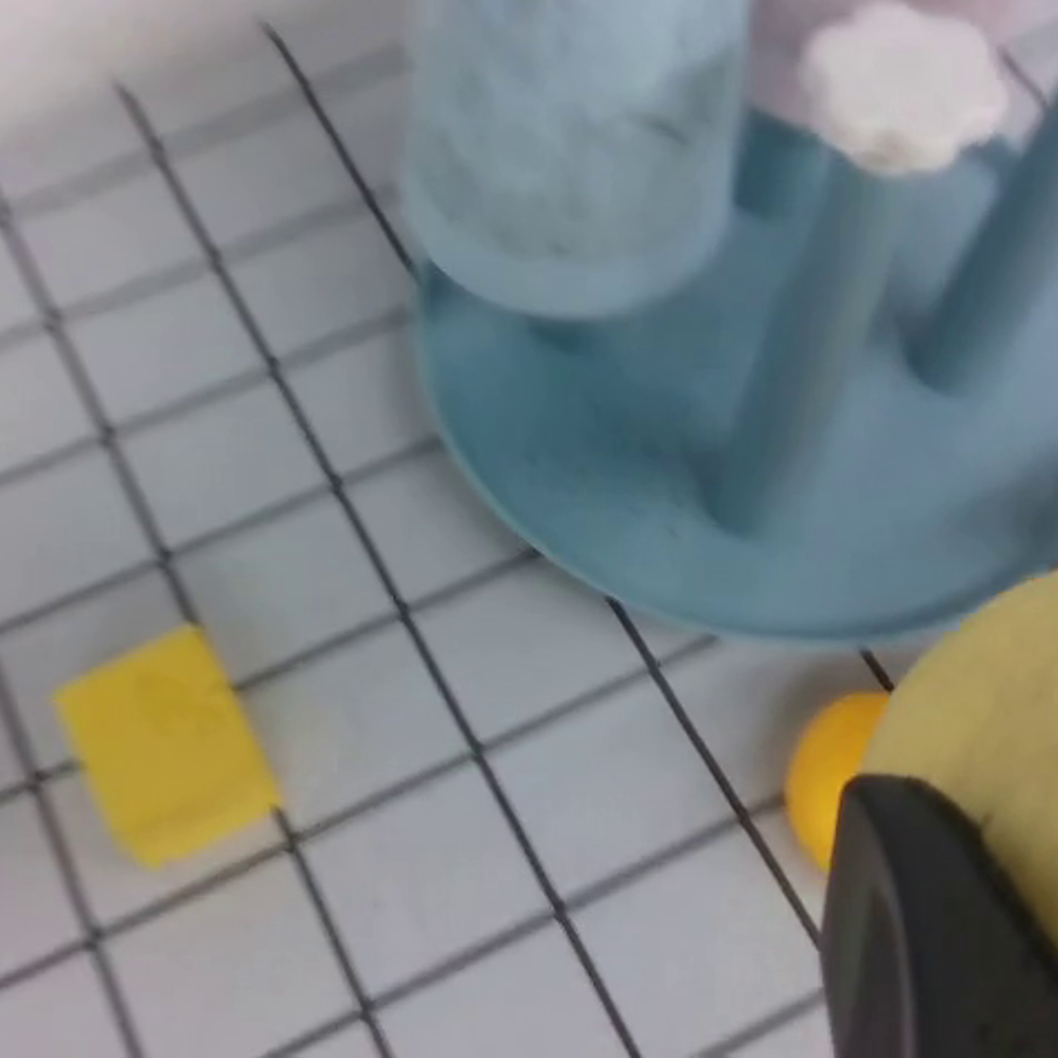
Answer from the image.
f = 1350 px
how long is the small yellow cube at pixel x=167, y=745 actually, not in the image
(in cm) Around 5.0 centimeters long.
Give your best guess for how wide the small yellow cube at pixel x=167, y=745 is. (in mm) My estimate is 35 millimeters.
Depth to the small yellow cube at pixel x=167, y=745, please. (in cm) Maybe 28.8 centimeters.
